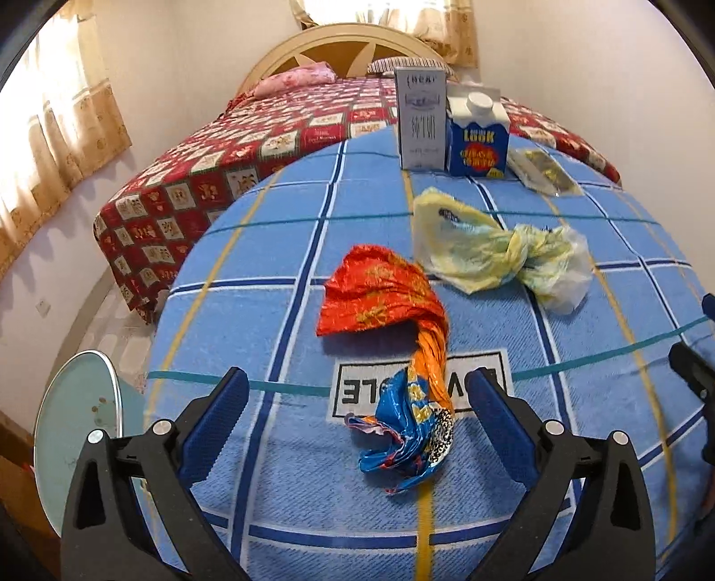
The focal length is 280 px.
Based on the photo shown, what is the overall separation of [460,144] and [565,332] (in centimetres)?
22.9

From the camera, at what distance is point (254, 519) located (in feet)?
0.28

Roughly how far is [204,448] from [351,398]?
7.8 cm

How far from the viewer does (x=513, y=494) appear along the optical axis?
8.4cm

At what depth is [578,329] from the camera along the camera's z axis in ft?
0.45

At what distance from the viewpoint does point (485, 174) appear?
28.2 centimetres

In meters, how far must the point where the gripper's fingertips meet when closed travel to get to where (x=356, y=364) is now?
0.01

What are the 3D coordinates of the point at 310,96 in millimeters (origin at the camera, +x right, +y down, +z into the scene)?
(-233, -975, 1094)

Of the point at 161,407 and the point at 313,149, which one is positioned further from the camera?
the point at 313,149

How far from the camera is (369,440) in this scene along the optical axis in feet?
0.37

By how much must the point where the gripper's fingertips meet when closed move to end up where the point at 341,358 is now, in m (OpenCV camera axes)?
(-0.009, 0.000, 0.017)

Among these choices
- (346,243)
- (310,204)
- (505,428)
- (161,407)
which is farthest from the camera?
(310,204)

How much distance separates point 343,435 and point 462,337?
0.08m

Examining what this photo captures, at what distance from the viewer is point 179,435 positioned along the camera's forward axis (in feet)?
0.20

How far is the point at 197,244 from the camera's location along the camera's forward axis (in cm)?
23.7

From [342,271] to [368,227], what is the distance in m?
0.08

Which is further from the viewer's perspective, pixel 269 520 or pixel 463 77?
pixel 463 77

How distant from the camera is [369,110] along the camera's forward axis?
1.808 feet

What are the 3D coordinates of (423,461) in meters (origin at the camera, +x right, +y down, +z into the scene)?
(0.026, 0.066, 0.092)

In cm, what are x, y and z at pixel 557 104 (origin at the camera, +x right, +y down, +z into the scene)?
(147.8, -140.3, 125.8)

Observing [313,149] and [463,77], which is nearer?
[313,149]

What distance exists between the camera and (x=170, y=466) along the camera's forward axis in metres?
0.05

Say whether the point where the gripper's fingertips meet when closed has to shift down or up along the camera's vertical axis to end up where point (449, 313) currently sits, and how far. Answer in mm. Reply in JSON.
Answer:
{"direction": "up", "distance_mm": 23}

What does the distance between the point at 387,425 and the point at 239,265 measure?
0.17 meters

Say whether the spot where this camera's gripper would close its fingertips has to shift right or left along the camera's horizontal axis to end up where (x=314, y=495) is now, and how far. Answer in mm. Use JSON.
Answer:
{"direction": "left", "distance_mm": 18}

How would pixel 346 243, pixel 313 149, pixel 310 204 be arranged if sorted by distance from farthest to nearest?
1. pixel 313 149
2. pixel 310 204
3. pixel 346 243

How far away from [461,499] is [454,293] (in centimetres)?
12.2
